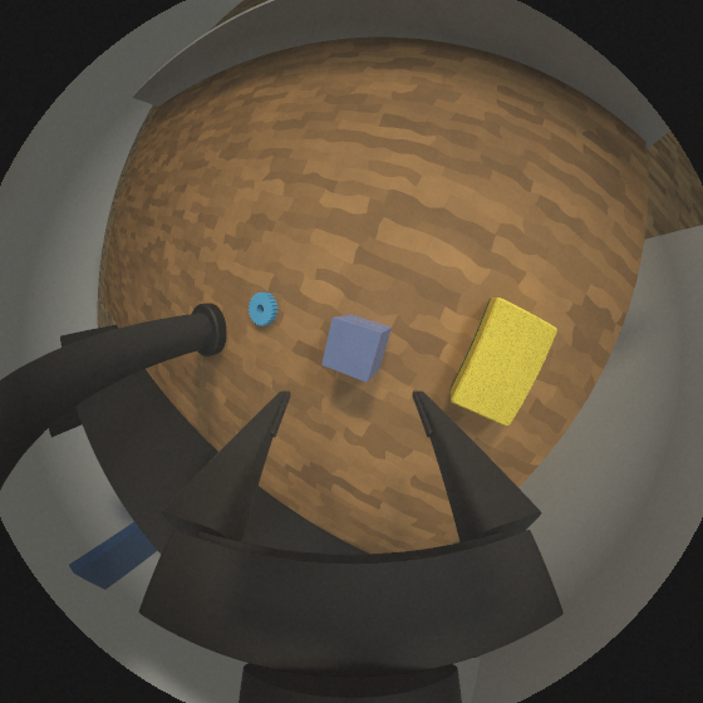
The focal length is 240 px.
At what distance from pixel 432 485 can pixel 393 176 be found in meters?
0.390

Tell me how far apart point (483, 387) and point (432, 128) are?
0.302 m

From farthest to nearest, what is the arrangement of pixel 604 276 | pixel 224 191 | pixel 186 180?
pixel 186 180 → pixel 224 191 → pixel 604 276

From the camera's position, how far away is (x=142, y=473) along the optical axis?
0.383 metres

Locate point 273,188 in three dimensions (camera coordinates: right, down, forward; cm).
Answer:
(-11.1, -23.0, 27.6)

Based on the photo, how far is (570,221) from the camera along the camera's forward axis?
0.160 meters

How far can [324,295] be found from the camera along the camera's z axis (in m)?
0.281

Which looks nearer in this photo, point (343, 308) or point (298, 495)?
point (343, 308)

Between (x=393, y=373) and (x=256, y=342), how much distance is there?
0.199 metres

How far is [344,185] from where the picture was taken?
24.3 centimetres

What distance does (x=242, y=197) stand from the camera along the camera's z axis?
11.63 inches

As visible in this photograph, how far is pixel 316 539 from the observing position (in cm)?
46.6

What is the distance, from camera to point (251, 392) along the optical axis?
1.171 feet

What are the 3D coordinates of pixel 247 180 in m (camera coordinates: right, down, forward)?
(-0.162, -0.267, 0.287)

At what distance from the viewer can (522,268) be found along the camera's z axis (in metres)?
0.197

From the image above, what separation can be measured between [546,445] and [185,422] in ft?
2.810

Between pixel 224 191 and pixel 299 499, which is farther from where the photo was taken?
pixel 299 499
